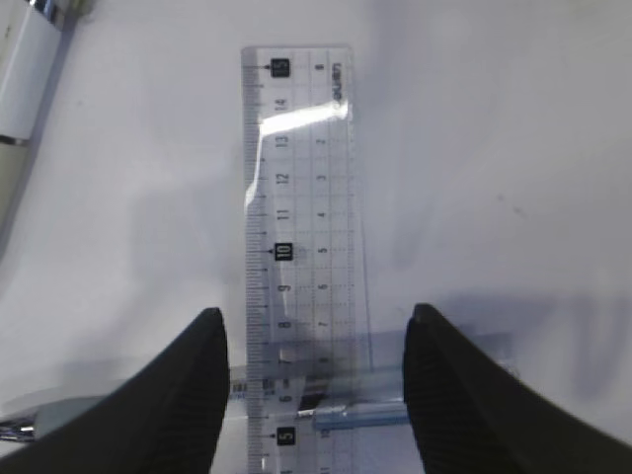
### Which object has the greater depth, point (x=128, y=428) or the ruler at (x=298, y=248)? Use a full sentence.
Comparing the ruler at (x=298, y=248) and point (x=128, y=428), the more distant object is the ruler at (x=298, y=248).

